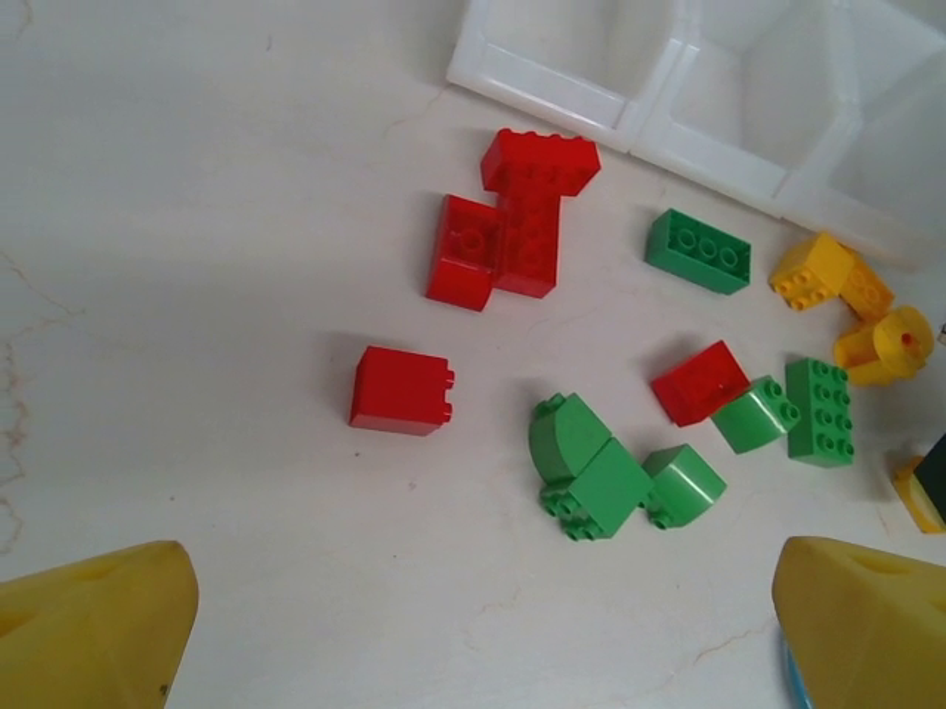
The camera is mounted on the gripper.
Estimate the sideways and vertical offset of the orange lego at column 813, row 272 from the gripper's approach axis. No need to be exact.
The in-plane displacement from the gripper axis to the orange lego at column 813, row 272 amounts to 22 cm right and 4 cm down.
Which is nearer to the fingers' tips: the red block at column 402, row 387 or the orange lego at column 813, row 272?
The closer one is the red block.
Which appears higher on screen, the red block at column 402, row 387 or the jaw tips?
The red block at column 402, row 387 is higher in the camera image.
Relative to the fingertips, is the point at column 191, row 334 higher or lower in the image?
In the image, the point at column 191, row 334 appears higher than the fingertips.
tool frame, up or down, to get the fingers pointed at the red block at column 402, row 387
To aim directly at the red block at column 402, row 387, the end effector must shift, in its own frame, down.
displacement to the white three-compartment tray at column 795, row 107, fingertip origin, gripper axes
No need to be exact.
Go 22 cm right, 5 cm up and 36 cm forward.
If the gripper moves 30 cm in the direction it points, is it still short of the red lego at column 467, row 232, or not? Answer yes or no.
No
